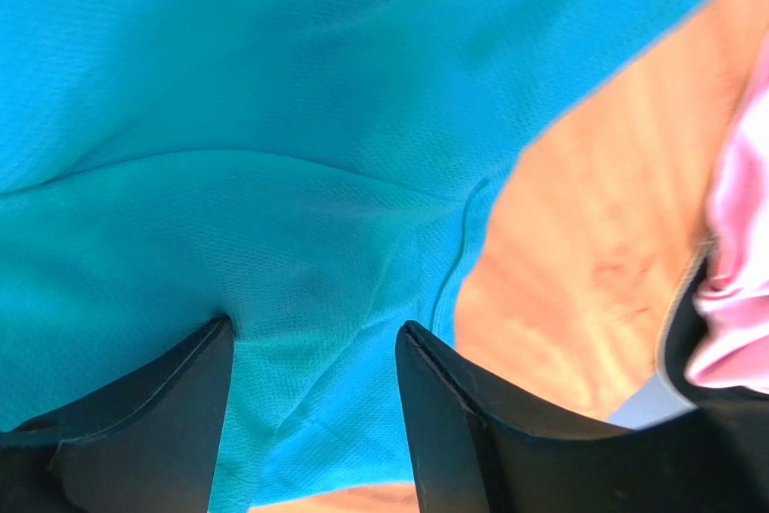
The left/right displacement of the teal cloth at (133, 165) relative to the tool tip is 5cm to the left.
